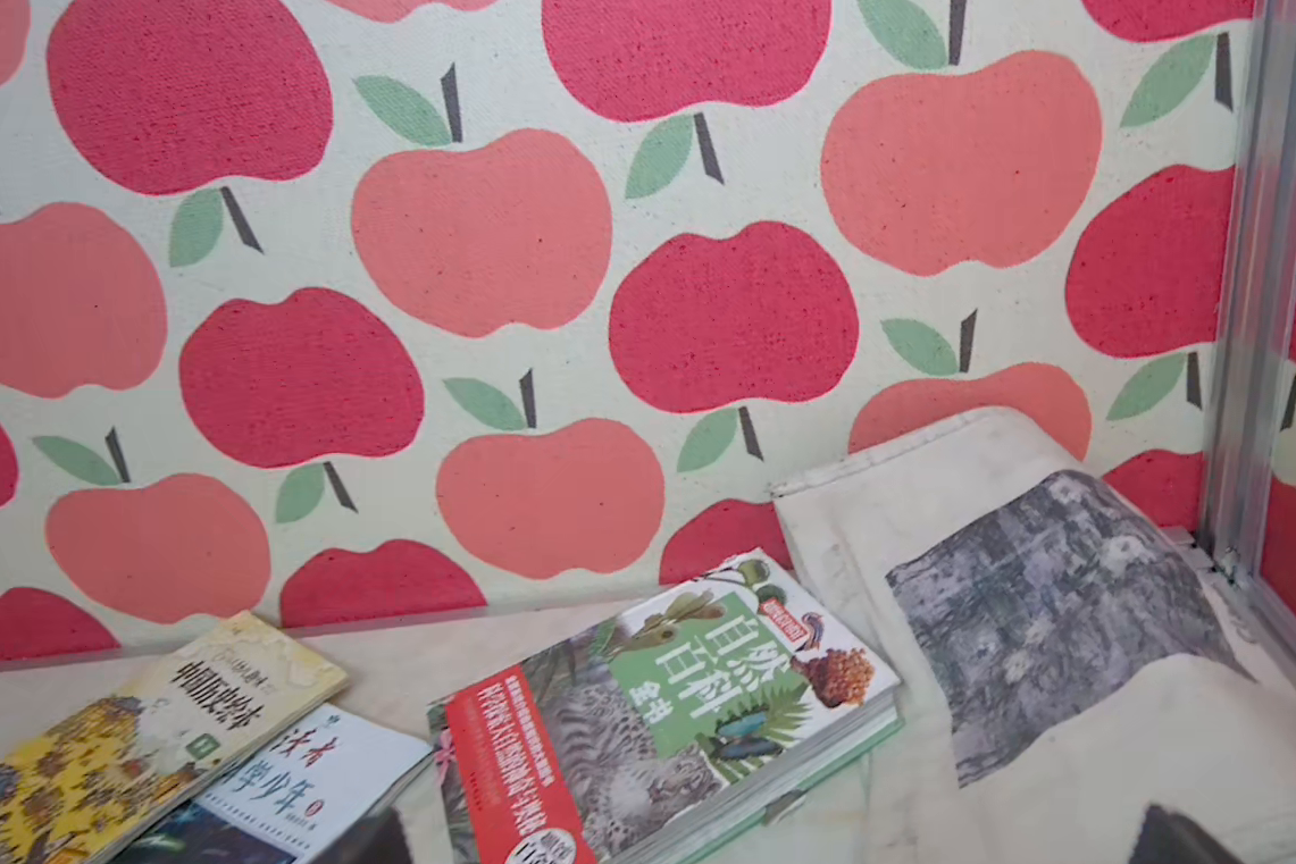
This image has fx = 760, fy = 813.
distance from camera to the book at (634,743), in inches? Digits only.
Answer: 17
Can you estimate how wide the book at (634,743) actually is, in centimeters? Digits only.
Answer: 25
